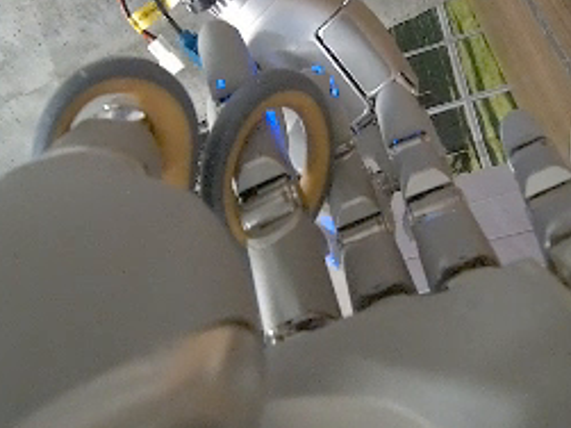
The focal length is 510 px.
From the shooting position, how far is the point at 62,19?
921 millimetres

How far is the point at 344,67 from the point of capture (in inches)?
10.51

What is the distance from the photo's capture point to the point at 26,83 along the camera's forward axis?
3.365 ft

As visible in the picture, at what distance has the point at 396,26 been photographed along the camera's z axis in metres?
0.923

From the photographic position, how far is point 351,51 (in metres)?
0.263

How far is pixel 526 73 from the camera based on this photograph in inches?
23.47

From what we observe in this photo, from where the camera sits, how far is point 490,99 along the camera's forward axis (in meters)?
0.759
